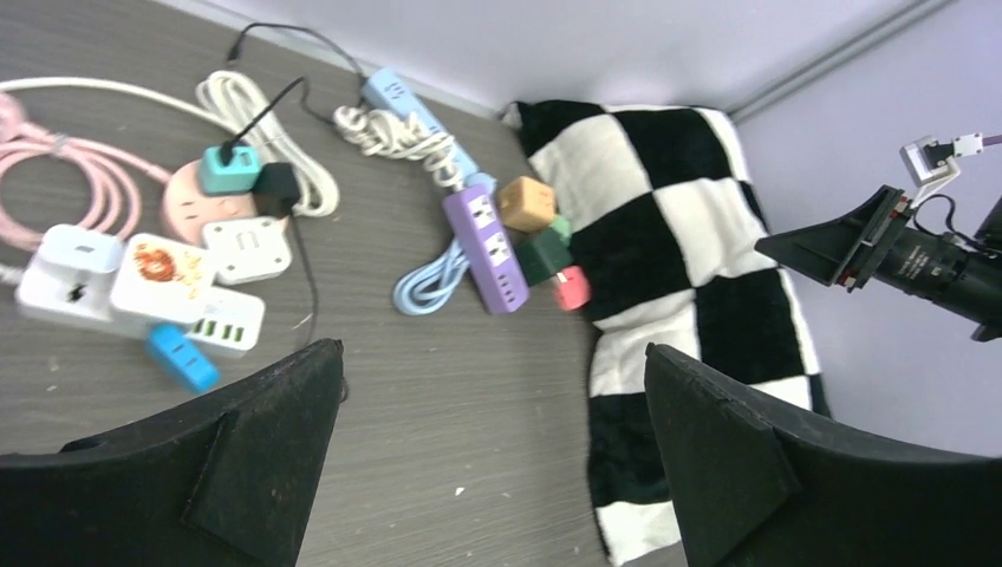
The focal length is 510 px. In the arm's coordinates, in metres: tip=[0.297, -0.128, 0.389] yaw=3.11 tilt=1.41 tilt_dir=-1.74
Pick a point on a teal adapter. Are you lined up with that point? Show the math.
Teal adapter: pixel (228, 169)
Where the gripper would land if lowered straight down: (206, 477)
Offset right in the image ~ -0.056 m, after correcting for the viewing angle (in raw pixels, the point is right of the landing spot)
Offset up in the image ~ 0.229 m
Image right, in the arm's axes = (cos(yaw), sin(yaw)) = (cos(3.11), sin(3.11)) = (-1.000, 0.032)
Image up, in the arm's axes = (-sin(yaw), cos(yaw)) = (-0.032, -1.000)
Move = offset right * image right + offset up * image up = -0.056 * (-1.000, 0.032) + 0.229 * (-0.032, -1.000) = (0.049, -0.231) m
Goal = tip + move = (0.297, -0.128) + (0.049, -0.231) = (0.346, -0.359) m
Length of the move = sqrt(0.049**2 + (-0.231)**2) = 0.236 m
Lined up (within 0.02 m)? 0.236 >= 0.02, so no
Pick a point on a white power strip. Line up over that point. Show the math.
White power strip: pixel (65, 279)
Where the gripper would land if lowered straight down: (206, 477)
Offset right in the image ~ -0.130 m
Offset up in the image ~ 0.119 m
Image right, in the arm's axes = (cos(yaw), sin(yaw)) = (cos(3.11), sin(3.11)) = (-1.000, 0.032)
Image up, in the arm's axes = (-sin(yaw), cos(yaw)) = (-0.032, -1.000)
Move = offset right * image right + offset up * image up = -0.130 * (-1.000, 0.032) + 0.119 * (-0.032, -1.000) = (0.126, -0.123) m
Goal = tip + move = (0.297, -0.128) + (0.126, -0.123) = (0.423, -0.251) m
Length of the move = sqrt(0.126**2 + (-0.123)**2) = 0.176 m
Already lined up (within 0.02 m)? 0.176 >= 0.02, so no
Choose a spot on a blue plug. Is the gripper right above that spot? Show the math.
Blue plug: pixel (183, 359)
Where the gripper would land if lowered straight down: (206, 477)
Offset right in the image ~ -0.047 m
Offset up in the image ~ 0.066 m
Image right, in the arm's axes = (cos(yaw), sin(yaw)) = (cos(3.11), sin(3.11)) = (-1.000, 0.032)
Image up, in the arm's axes = (-sin(yaw), cos(yaw)) = (-0.032, -1.000)
Move = offset right * image right + offset up * image up = -0.047 * (-1.000, 0.032) + 0.066 * (-0.032, -1.000) = (0.045, -0.068) m
Goal = tip + move = (0.297, -0.128) + (0.045, -0.068) = (0.342, -0.196) m
Length of the move = sqrt(0.045**2 + (-0.068)**2) = 0.082 m
Lined up (within 0.02 m)? 0.082 >= 0.02, so no
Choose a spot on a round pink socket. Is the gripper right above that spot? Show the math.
Round pink socket: pixel (183, 201)
Where the gripper would land if lowered straight down: (206, 477)
Offset right in the image ~ -0.078 m
Offset up in the image ~ 0.214 m
Image right, in the arm's axes = (cos(yaw), sin(yaw)) = (cos(3.11), sin(3.11)) = (-1.000, 0.032)
Image up, in the arm's axes = (-sin(yaw), cos(yaw)) = (-0.032, -1.000)
Move = offset right * image right + offset up * image up = -0.078 * (-1.000, 0.032) + 0.214 * (-0.032, -1.000) = (0.071, -0.216) m
Goal = tip + move = (0.297, -0.128) + (0.071, -0.216) = (0.368, -0.344) m
Length of the move = sqrt(0.071**2 + (-0.216)**2) = 0.227 m
Lined up (within 0.02 m)? 0.227 >= 0.02, so no
